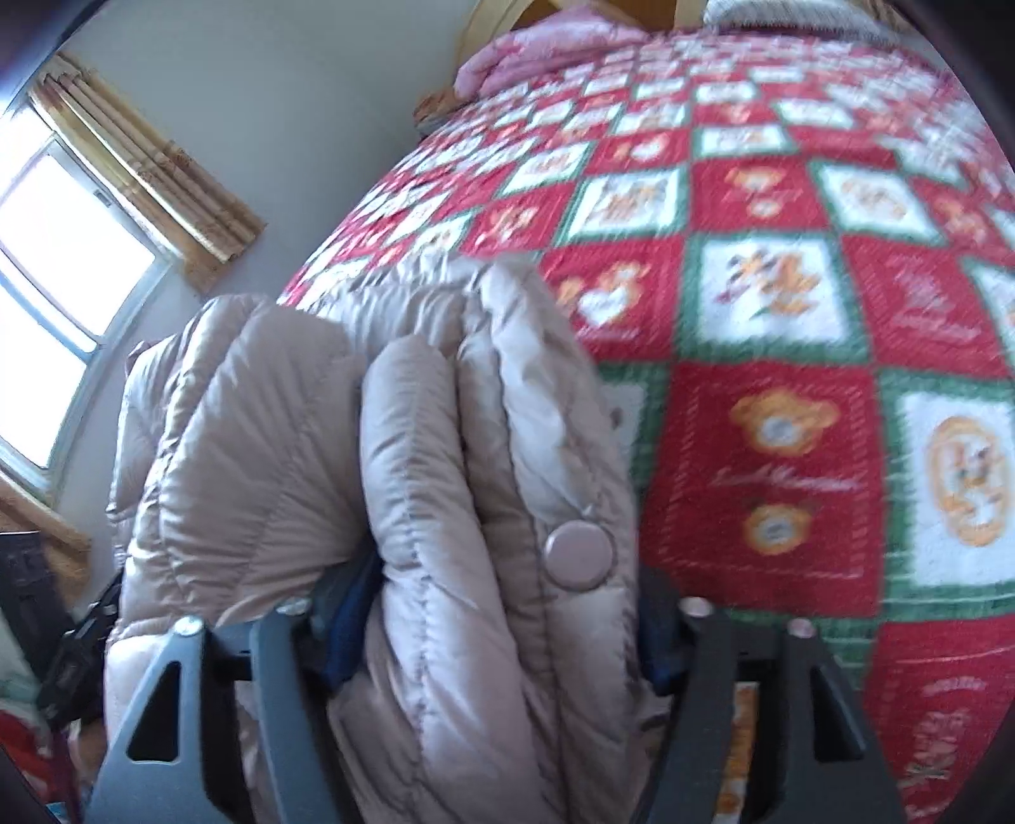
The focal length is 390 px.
> Depth estimate for the round snap button at (579, 549), please.
[a] 77.8 centimetres
[b] 16.9 centimetres
[c] 7.8 centimetres
[d] 36.2 centimetres
c
> How much jaw opening does the round snap button at (579, 549) require?
1.5 centimetres.
